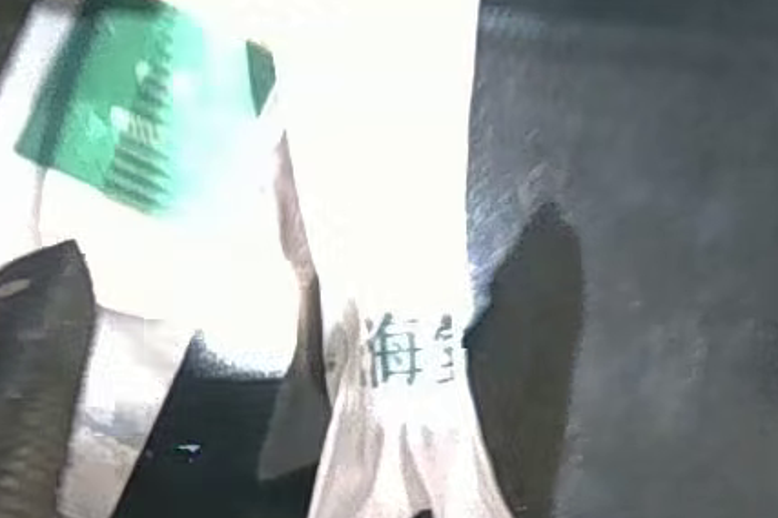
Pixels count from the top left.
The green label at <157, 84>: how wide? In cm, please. Roughly 2.7 cm.
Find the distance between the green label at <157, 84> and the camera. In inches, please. Roughly 6.5 in.
